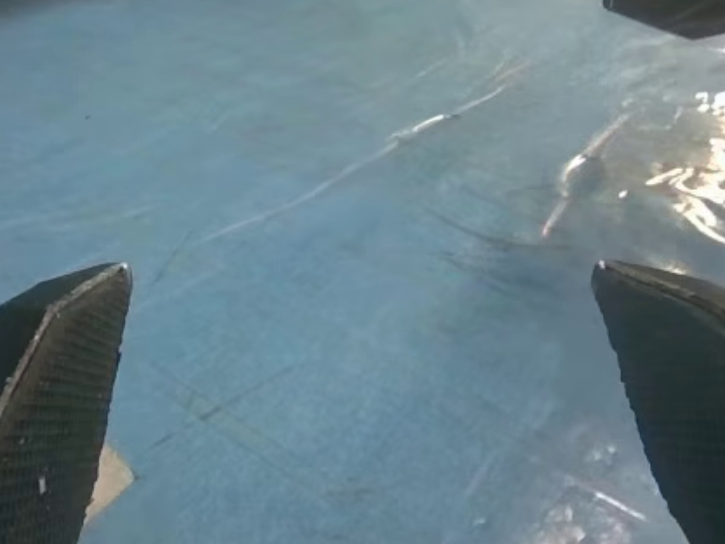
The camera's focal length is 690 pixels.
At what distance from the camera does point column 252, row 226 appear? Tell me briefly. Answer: The depth is 9.0 inches.
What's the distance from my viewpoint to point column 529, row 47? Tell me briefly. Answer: I'd say 16.3 inches.
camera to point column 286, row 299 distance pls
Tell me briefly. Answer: I'd estimate 7.9 inches.
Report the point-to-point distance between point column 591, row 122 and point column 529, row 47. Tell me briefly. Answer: That's roughly 4.1 inches.
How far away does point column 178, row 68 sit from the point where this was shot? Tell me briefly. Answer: Estimated at 13.3 inches.
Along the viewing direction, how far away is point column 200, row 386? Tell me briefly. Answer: Point column 200, row 386 sits about 6.7 inches away.
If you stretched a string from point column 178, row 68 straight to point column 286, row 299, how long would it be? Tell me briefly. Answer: They're about 7.5 inches apart.
